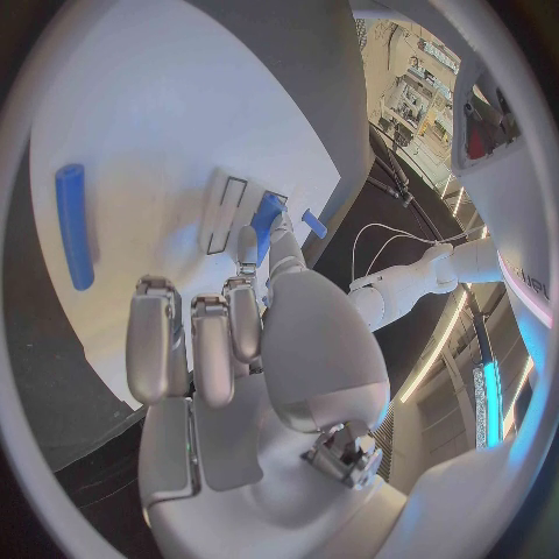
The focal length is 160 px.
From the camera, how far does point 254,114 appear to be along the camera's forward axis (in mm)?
87

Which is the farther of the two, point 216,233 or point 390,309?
point 390,309

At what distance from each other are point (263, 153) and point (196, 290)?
0.127 m

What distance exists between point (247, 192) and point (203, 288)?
0.097 metres

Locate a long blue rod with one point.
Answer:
(75, 225)

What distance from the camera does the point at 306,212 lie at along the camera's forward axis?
0.239m

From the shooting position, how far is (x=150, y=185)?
0.218 ft

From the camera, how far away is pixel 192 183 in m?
0.087

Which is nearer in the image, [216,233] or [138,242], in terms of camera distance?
[138,242]

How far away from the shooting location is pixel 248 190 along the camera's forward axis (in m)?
0.116

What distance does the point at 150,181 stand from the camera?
0.213ft

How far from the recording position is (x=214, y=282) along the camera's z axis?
176 millimetres

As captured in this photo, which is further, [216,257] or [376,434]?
[376,434]

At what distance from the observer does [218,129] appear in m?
0.077

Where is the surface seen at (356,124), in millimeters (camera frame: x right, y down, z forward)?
(147, -220, 203)

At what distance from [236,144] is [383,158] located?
715 mm

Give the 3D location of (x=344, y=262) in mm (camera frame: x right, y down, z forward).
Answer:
(396, -74, 834)

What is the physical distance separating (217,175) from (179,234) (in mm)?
44
